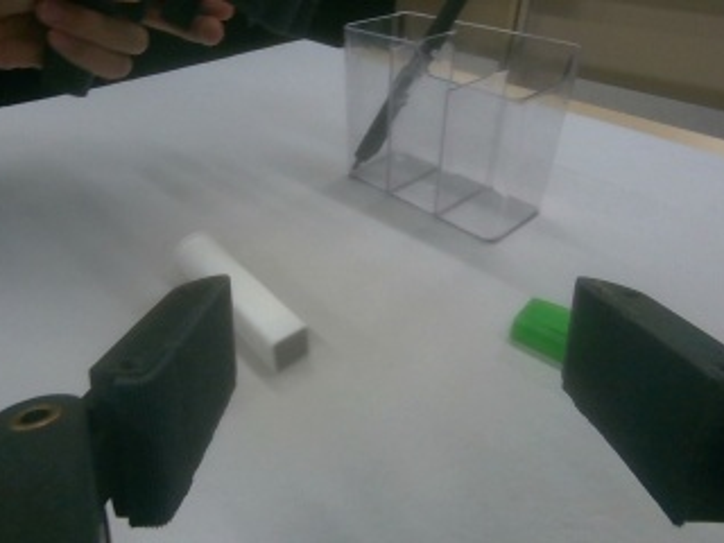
Work out how far the point at (455, 107) is from the camera's viewpoint. Roughly is fine.
Answer: 27 cm
Work out how far the point at (707, 394) is from the camera's viewpoint. Roughly is fine.
Answer: 7 cm
Work out how far the point at (243, 127) is from the camera's viewpoint. Roughly is fine.
Answer: 43 cm
Work out how far the point at (652, 467) is from the camera's viewpoint. Roughly is fine.
Answer: 8 cm
